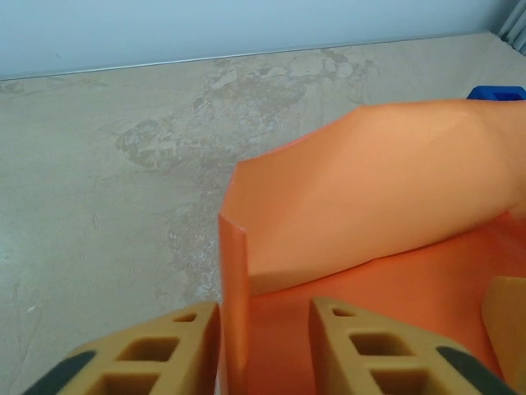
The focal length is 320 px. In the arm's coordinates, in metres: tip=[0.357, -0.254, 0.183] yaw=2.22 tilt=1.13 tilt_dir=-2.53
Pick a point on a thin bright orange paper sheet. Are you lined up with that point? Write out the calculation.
Thin bright orange paper sheet: at (395, 178)
Spot straight below the gripper: (239, 391)
Gap right in the picture ≈ 0.046 m
Gap up in the picture ≈ 0.044 m
Picture right, in the arm's axes = (cos(yaw), sin(yaw)) = (cos(2.22), sin(2.22)) = (-0.605, 0.797)
Picture up, in the arm's axes = (-sin(yaw), cos(yaw)) = (-0.797, -0.605)
Move = gap right * picture right + gap up * picture up = 0.046 * (-0.605, 0.797) + 0.044 * (-0.797, -0.605) = (-0.063, 0.010) m
New position = tip + move = (0.357, -0.254) + (-0.063, 0.010) = (0.294, -0.244) m
Distance to move = sqrt((-0.063)^2 + 0.010^2) = 0.064 m
Lined up (within 0.02 m)? 0.064 >= 0.02, so no
